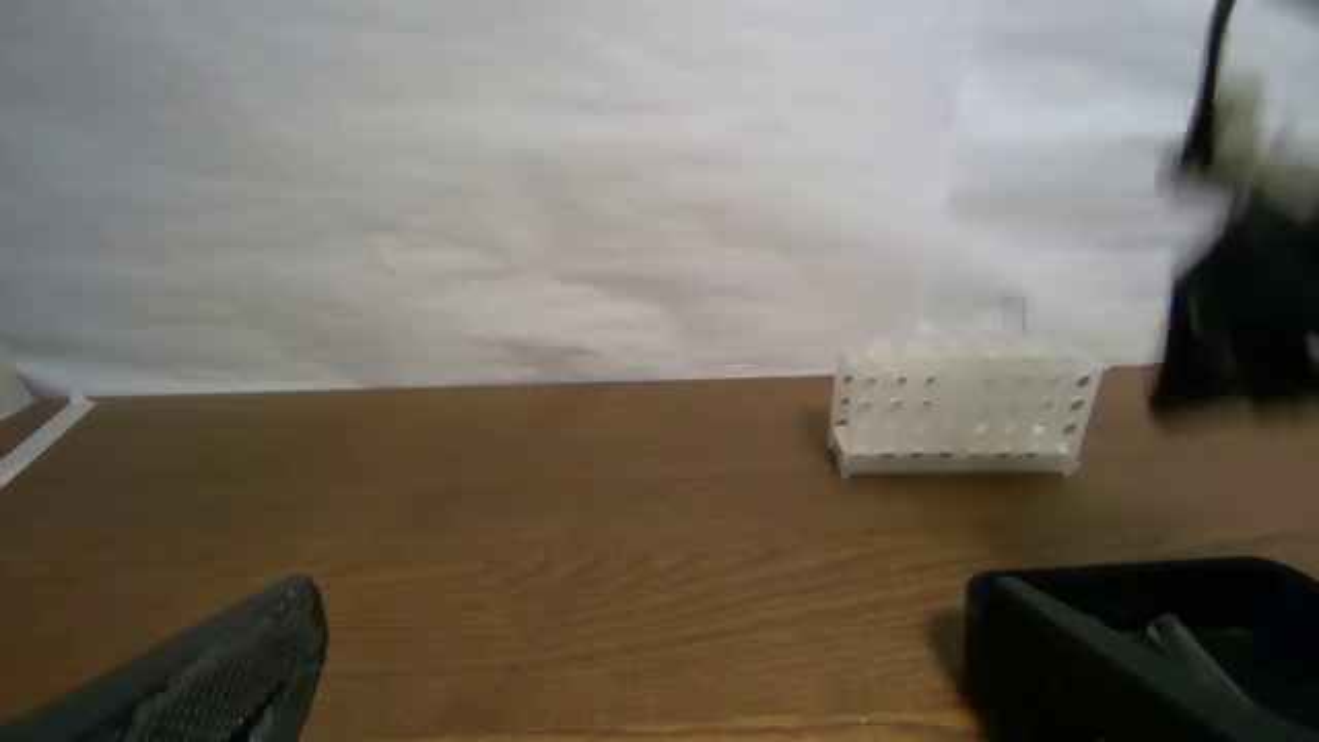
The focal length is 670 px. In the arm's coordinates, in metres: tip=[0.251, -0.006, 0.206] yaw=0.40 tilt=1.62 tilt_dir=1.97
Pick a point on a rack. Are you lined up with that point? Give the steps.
Rack: at (963, 409)
Going straight down, the gripper lands: below the image
Gap right in the image ~ 0.206 m
Gap up in the image ~ 0.370 m
Image right, in the arm's axes = (cos(yaw), sin(yaw)) = (cos(0.40), sin(0.40)) = (0.921, 0.389)
Image up, in the arm's axes = (-sin(yaw), cos(yaw)) = (-0.389, 0.921)
Move = gap right * image right + gap up * image up = 0.206 * (0.921, 0.389) + 0.370 * (-0.389, 0.921) = (0.046, 0.421) m
New position = tip + move = (0.251, -0.006) + (0.046, 0.421) = (0.297, 0.415) m
Length of the move = sqrt(0.046**2 + 0.421**2) = 0.424 m
Lined up (within 0.02 m)? 0.424 >= 0.02, so no
